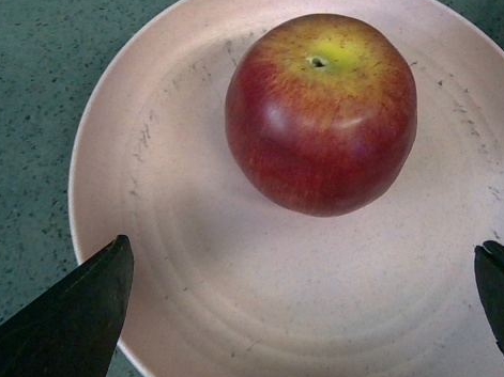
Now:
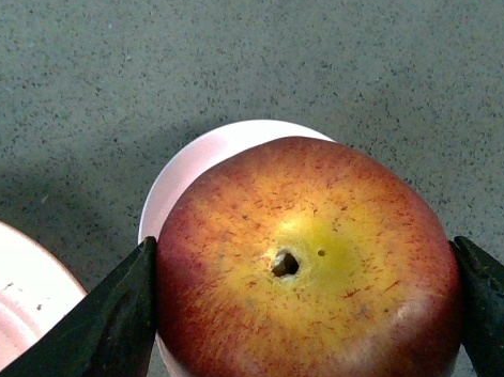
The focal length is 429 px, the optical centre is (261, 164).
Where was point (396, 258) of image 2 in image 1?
moved
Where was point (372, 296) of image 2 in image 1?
moved
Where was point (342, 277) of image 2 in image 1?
moved
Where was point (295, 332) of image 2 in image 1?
moved
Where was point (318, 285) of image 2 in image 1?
moved
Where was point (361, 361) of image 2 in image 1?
moved
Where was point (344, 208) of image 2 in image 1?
moved
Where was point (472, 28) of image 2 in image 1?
out of view
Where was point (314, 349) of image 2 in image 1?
moved
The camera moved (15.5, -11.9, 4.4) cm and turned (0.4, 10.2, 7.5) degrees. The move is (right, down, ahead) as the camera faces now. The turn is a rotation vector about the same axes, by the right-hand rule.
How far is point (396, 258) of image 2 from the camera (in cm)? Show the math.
Same point in image 1: it moved, so can't triangulate
Depth by eye ≈ 8.3 cm
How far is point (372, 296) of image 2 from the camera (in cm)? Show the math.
Same point in image 1: it moved, so can't triangulate
Depth by eye ≈ 8.0 cm
